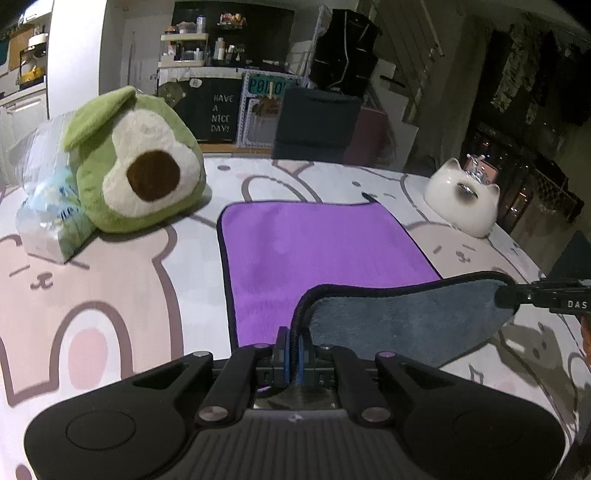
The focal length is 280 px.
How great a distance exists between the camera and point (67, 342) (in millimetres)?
181

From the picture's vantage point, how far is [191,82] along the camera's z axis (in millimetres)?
1473

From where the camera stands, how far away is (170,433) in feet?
0.162

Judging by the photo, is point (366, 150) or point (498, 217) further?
point (498, 217)

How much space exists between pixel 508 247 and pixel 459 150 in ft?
8.340

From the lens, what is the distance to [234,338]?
0.750ft

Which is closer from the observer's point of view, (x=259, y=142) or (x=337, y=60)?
(x=337, y=60)

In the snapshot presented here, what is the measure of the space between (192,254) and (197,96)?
1.818 meters

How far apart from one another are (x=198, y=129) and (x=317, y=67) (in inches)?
37.68

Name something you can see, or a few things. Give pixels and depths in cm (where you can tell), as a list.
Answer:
- green avocado plush (137,163): 26.0 cm
- purple towel (318,255): 33.1 cm
- plastic-wrapped pack (48,207)
- white ceramic cat (462,198): 46.6 cm

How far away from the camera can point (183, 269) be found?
27.7 centimetres

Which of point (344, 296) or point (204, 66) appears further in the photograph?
point (204, 66)

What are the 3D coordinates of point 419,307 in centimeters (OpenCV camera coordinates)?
(9.2, 2.8, 18.9)

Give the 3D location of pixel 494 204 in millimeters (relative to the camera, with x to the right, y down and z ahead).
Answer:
(410, -135, 446)

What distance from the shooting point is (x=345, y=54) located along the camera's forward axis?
4.807 ft

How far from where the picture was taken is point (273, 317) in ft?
0.820

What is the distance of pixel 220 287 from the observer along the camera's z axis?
0.271 metres

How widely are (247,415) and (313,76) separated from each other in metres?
2.040
